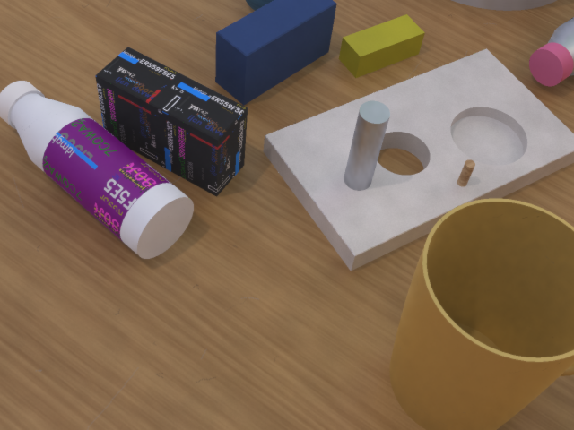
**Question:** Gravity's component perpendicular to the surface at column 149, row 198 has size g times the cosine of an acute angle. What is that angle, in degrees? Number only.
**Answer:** 6

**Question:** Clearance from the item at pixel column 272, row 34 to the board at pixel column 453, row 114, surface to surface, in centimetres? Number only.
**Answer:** 4.4

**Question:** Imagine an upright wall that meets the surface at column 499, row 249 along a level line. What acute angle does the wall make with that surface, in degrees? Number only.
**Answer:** 3

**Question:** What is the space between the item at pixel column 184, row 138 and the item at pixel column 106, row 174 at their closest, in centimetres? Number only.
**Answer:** 1.0

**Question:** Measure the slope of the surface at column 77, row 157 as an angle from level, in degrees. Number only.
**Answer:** 29

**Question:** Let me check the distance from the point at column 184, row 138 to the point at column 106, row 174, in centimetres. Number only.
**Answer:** 5.5

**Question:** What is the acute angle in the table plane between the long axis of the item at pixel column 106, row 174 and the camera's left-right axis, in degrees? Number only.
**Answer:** 42

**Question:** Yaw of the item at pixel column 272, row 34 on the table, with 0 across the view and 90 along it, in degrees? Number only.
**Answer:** 44

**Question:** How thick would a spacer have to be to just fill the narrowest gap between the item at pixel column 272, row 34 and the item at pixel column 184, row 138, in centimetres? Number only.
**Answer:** 4.7

